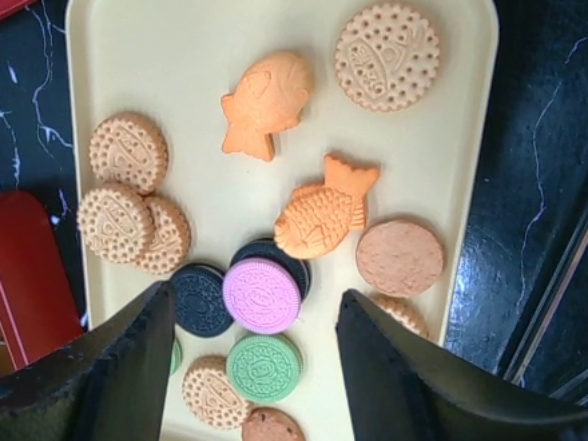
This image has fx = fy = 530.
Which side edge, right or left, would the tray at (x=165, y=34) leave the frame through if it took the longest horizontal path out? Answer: Right
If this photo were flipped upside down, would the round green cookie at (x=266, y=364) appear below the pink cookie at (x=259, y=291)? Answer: No
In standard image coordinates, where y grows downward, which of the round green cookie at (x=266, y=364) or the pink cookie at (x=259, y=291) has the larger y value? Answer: The round green cookie
